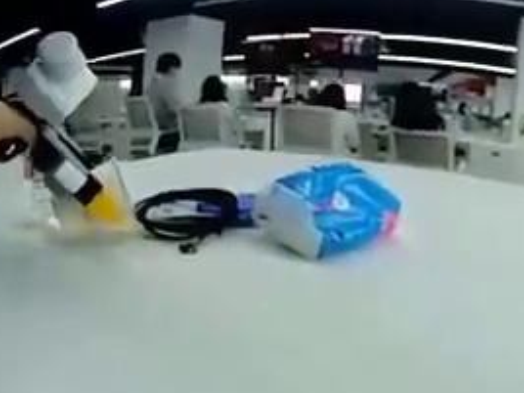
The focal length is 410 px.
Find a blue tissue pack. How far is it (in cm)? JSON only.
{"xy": [333, 210], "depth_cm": 42.5}
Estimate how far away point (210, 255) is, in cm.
40.8
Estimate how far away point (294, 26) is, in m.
5.116
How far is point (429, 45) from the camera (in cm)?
496.6
